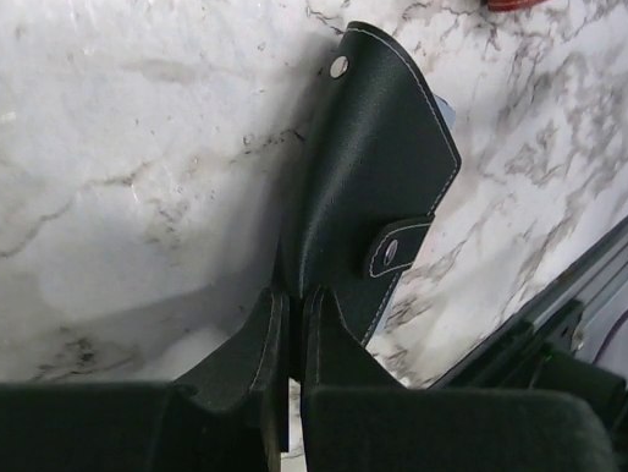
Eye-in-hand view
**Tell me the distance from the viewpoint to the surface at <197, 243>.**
0.145 m.

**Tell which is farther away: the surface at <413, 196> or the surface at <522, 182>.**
The surface at <522, 182>.

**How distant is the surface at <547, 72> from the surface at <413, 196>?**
0.176 m.

